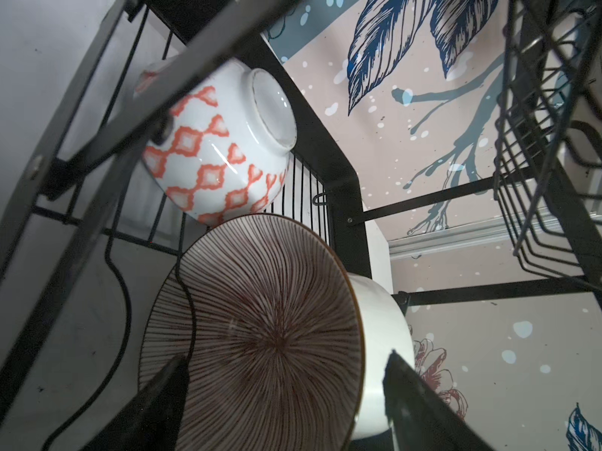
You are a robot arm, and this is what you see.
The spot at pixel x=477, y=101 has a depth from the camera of 45.9 cm.
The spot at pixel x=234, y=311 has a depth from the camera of 14.5 cm.
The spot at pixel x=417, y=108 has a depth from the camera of 47.6 cm.
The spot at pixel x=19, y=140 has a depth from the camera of 11.1 cm.
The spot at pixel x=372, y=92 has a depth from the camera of 45.8 cm.
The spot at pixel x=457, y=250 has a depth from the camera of 69.6 cm.
